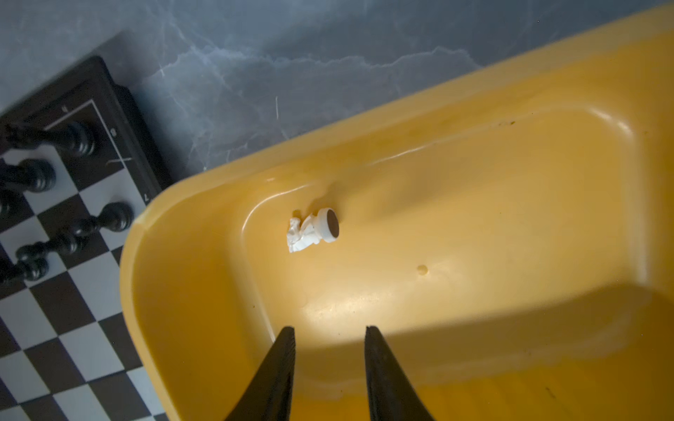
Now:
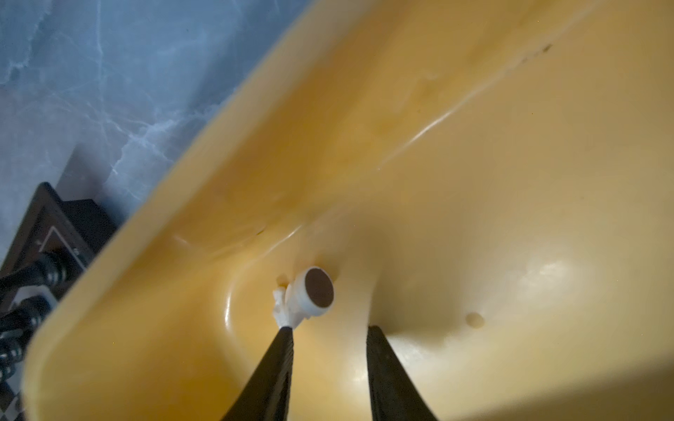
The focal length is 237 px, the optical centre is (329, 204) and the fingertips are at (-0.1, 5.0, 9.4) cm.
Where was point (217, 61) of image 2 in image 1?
[302, 27]
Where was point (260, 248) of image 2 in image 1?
[289, 184]
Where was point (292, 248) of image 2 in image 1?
[315, 191]
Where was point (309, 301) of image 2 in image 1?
[327, 229]
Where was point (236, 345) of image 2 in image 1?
[243, 253]
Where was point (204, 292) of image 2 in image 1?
[231, 205]
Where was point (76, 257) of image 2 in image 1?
[110, 137]
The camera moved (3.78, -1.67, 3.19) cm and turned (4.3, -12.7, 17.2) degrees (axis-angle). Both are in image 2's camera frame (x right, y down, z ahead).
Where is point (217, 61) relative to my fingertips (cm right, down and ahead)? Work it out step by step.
Match in image 1: (302, 27)
Lens distortion: small
With the camera's turn undone = (302, 27) rotated by (-4.3, 12.7, -17.2) degrees = (309, 64)
Disparity in x = 309 - 217 = 92 px
Pixels from centre = 309 - 329 = -20 px
Depth = (focal length · move right - pixels from centre · move ahead) / disparity = (237 · 3.78 - (-20) · 3.19) / 92 = (895.86 - (-63.8)) / 92 = 959.66 / 92 = 10.4 cm
Right of the camera ≈ -4.9 cm
Down from the camera ≈ -5.9 cm
From the fingertips = (right, down, depth) - fingertips = (-4.9, -5.9, 10.4) - (-0.1, 5.0, 9.4) = (-4.8, -10.9, 1.0) cm
If I closed now, would that point be between the fingertips? no
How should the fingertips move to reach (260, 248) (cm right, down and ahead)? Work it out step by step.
Match in image 1: (289, 184)
Lens distortion: small
With the camera's turn undone = (289, 184) rotated by (-4.3, 12.7, -17.2) degrees = (340, 207)
Disparity in x = 340 - 260 = 80 px
Pixels from centre = 340 - 329 = 11 px
Depth = (focal length · move right - pixels from centre · move ahead) / disparity = (237 · 3.78 - 11 · 3.19) / 80 = (895.86 - 35.09) / 80 = 860.77 / 80 = 10.8 cm
Right of the camera = (x - centre x) · depth / focal length = (260 - 329) · 10.8 / 237 = -3.1 cm
Down from the camera = (y - centre y) · depth / focal length = (248 - 204) · 10.8 / 237 = 2.0 cm
From the fingertips = (right, down, depth) - fingertips = (-3.1, 2.0, 10.8) - (-0.1, 5.0, 9.4) = (-3.0, -3.0, 1.4) cm
If I closed now, would that point be between the fingertips? no
